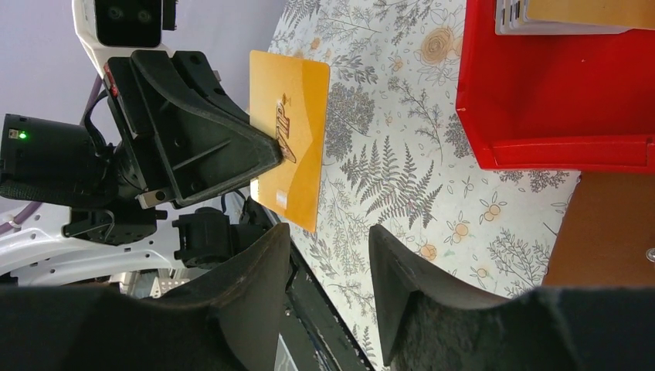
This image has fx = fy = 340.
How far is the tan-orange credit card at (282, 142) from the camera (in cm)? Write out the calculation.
Physical size ≈ 8.3 cm
Opposite edges: (277, 213), (290, 56)
Size in pixels = √((290 - 277)² + (213 - 56)²) = 158 px
Depth = focal length · physical size / size in pixels = 340 · 8.3 / 158 = 17.9 cm
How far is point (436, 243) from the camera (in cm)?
34.0
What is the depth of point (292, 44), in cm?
58.7
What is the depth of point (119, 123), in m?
0.212
